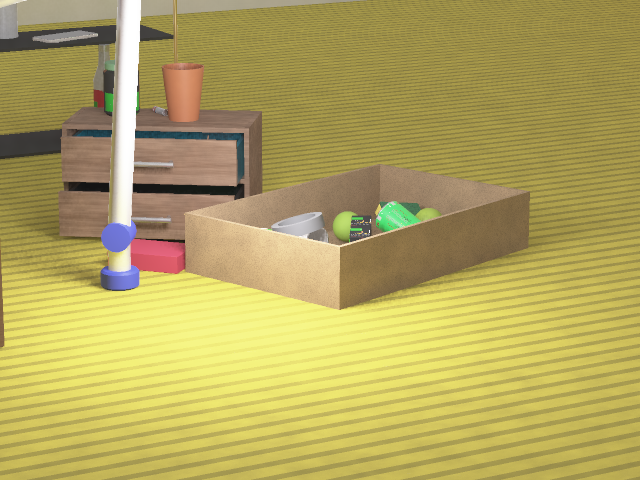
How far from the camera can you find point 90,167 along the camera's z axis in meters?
4.11

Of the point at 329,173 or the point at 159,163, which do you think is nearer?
the point at 159,163

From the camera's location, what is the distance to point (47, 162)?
487.2cm

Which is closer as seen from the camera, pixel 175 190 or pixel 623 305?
pixel 623 305

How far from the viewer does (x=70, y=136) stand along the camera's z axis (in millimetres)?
4110

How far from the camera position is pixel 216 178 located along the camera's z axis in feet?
13.42

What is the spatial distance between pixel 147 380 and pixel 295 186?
3.077 feet

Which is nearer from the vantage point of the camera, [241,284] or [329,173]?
[241,284]

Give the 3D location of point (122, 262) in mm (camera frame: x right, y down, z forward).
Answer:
(-377, 43, 3761)

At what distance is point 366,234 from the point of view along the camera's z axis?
3793mm

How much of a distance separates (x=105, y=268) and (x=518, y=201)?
2.822 feet

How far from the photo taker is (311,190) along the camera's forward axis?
4.13 m

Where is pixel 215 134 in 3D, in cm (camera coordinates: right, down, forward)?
(-22.6, -22.8, 426.9)

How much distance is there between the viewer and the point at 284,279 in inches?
146.43

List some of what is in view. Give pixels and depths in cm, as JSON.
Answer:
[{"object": "cup", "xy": [183, 90], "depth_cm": 417.3}]

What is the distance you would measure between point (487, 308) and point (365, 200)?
68.9 centimetres

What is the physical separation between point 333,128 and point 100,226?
1310 mm

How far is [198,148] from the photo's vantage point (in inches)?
160.53
